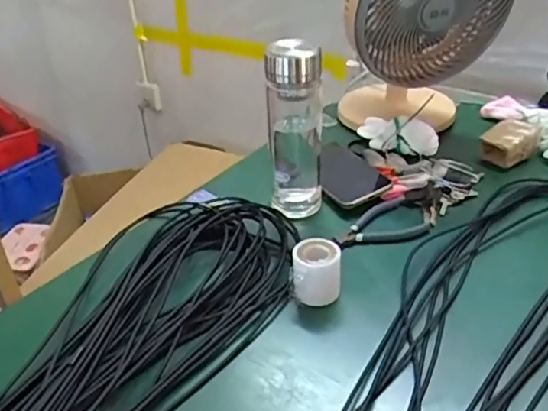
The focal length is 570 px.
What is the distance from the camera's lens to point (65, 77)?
1.834 m

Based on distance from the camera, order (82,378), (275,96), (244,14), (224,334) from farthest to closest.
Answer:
(244,14), (275,96), (224,334), (82,378)

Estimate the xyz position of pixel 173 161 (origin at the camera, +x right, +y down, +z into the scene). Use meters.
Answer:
(-0.274, -0.119, 1.537)

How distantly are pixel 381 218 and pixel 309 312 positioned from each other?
175 millimetres

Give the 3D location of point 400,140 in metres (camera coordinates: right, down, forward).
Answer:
(0.170, -0.088, 0.762)

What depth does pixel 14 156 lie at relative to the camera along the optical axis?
1.999 meters

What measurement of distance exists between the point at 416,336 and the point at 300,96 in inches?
11.27

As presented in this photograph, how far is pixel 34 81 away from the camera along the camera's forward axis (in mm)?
1923

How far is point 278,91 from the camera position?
0.624m

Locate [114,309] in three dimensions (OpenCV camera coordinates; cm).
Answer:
(-15.2, 9.8, 53.7)

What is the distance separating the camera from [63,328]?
21.57 inches

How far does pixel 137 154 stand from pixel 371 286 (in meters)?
1.437

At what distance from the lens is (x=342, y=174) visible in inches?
30.90

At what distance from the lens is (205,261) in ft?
2.119

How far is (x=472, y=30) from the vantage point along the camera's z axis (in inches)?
33.07

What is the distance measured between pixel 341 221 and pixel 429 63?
30.4 centimetres

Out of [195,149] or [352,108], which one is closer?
[352,108]

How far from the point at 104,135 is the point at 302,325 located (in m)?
1.515

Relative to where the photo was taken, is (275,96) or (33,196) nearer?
(275,96)

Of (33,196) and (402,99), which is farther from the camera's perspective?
(33,196)

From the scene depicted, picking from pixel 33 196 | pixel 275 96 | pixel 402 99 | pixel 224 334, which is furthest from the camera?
pixel 33 196

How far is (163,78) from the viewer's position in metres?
1.587

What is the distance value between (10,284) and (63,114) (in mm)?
985
